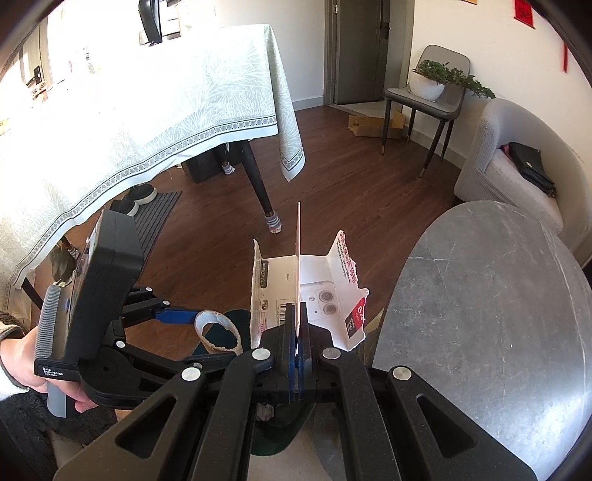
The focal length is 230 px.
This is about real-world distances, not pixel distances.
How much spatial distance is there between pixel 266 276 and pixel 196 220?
91.9 centimetres

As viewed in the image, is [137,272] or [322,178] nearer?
[137,272]

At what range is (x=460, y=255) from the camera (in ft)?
0.547

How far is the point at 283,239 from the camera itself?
86.5 cm

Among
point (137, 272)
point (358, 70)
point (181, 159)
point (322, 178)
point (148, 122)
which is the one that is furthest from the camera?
point (358, 70)

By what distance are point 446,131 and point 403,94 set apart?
499 millimetres

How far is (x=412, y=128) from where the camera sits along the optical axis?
139.6 cm

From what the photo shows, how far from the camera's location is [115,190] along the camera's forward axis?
14.99 inches

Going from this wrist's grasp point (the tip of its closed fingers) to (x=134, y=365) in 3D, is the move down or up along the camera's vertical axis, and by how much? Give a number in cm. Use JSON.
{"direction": "down", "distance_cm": 4.2}

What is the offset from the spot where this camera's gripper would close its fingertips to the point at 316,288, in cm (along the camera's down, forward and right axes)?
(-1.1, 2.1, 1.3)

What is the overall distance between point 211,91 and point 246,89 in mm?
77

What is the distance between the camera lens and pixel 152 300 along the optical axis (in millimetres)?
185

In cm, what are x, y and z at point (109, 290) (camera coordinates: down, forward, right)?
(1.9, 8.1, -8.9)

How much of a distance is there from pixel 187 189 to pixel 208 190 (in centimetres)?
13.8

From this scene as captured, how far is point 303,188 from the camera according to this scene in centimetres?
106.2

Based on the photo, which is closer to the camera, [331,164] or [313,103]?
[331,164]

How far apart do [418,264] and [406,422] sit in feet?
0.463

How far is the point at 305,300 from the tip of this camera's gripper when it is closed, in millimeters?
17

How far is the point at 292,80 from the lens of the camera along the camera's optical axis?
5.323 ft

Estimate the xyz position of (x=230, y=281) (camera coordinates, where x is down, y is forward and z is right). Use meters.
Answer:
(0.110, 0.757, -0.223)

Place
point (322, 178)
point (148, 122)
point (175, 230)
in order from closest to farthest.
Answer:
point (148, 122) → point (175, 230) → point (322, 178)

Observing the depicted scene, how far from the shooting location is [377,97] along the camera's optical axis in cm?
214.4

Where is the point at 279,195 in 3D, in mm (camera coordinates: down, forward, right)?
(-253, 1036, -72)

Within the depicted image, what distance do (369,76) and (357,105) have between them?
0.450 m

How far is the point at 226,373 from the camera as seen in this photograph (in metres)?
0.066

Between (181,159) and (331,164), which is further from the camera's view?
(331,164)

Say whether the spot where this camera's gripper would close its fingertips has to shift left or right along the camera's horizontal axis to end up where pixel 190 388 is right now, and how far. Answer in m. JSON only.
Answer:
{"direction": "left", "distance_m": 0.035}
